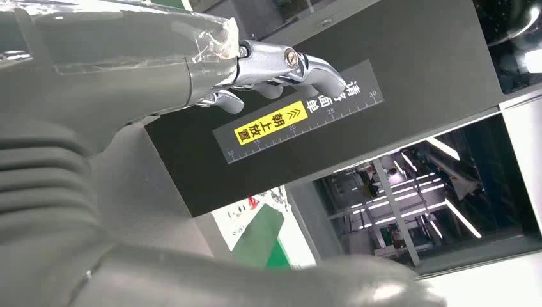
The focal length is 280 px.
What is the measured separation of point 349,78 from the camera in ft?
0.969

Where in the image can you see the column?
[395,70]
